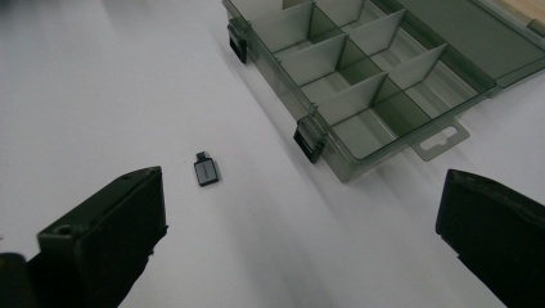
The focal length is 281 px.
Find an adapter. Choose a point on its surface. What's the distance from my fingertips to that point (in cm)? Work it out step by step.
Where the fingertips would meet: at (294, 170), depth ≈ 11.2 cm
Adapter: at (207, 172), depth ≈ 20.5 cm
Ahead = object depth - fingertip depth = 20.5 - 11.2 = 9.3 cm
Right of the fingertips ≈ -5.6 cm
Down from the fingertips ≈ 0.7 cm
Total distance = sqrt(ahead^2 + right^2 + down^2) = sqrt(9.3^2 + (-5.6)^2 + 0.7^2) = 10.9 cm
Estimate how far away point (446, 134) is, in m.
0.197
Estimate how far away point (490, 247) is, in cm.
6.9
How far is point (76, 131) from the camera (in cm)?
23.0
